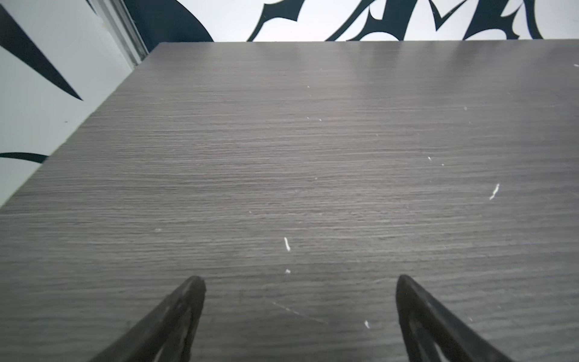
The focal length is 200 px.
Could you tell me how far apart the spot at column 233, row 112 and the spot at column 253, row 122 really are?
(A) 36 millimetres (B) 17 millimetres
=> A
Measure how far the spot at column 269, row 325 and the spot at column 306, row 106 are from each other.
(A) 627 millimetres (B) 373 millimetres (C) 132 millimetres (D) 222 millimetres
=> D
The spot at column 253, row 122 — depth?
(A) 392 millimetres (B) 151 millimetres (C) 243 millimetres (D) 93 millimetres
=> C
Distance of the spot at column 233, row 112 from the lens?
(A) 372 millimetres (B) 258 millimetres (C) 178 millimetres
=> B
